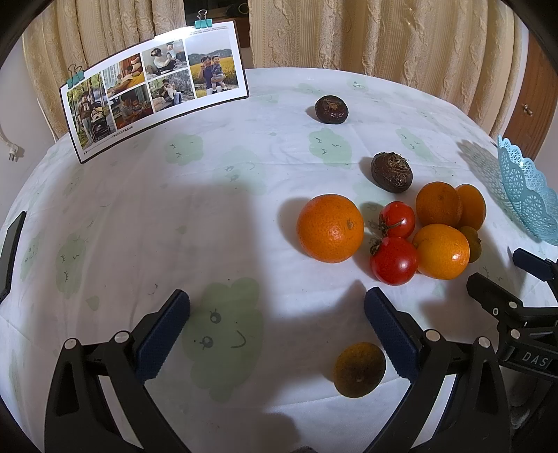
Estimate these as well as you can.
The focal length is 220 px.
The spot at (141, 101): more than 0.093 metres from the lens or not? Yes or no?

Yes

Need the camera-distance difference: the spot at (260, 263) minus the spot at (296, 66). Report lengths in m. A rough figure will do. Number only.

-0.37

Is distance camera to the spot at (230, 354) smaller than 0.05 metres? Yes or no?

No

